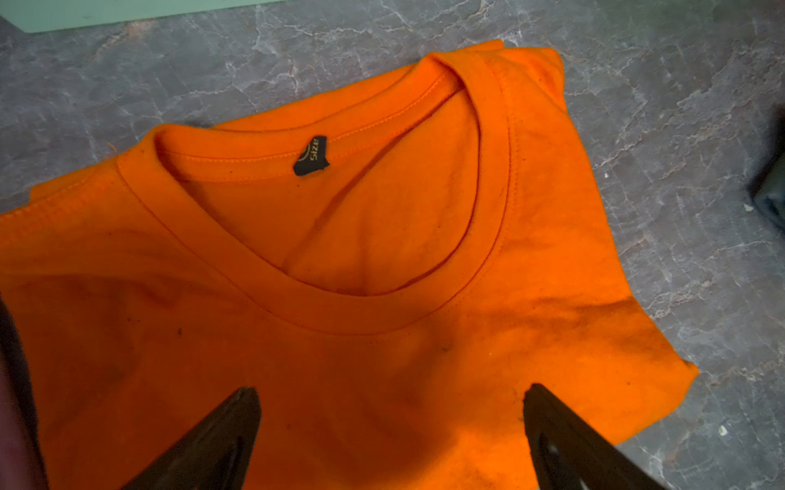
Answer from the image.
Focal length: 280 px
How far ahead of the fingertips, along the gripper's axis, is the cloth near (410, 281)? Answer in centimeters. 5.0 cm
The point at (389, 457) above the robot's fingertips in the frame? no
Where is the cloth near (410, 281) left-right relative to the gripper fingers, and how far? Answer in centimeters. 1.0 cm right
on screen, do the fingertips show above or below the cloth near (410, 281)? below
